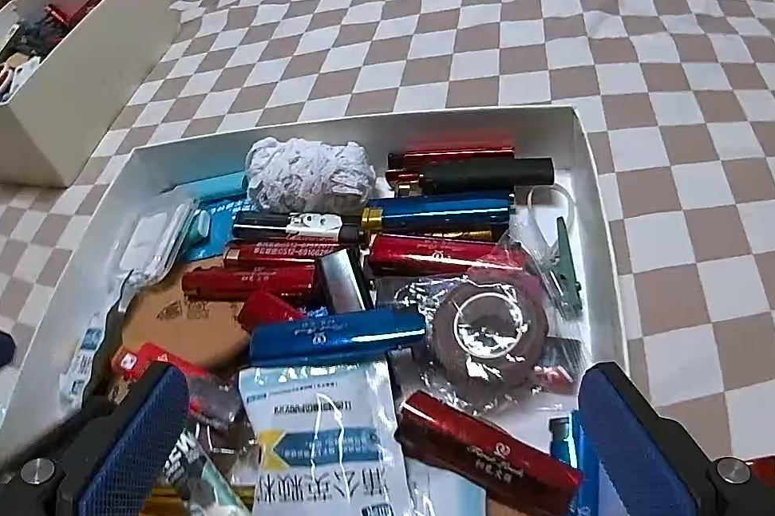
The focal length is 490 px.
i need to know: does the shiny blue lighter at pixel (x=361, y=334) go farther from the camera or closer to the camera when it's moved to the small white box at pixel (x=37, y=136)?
farther
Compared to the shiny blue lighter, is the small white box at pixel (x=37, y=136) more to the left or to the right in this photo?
left
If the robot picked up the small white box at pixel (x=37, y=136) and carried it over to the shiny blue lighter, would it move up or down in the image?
down
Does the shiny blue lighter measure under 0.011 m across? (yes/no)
no
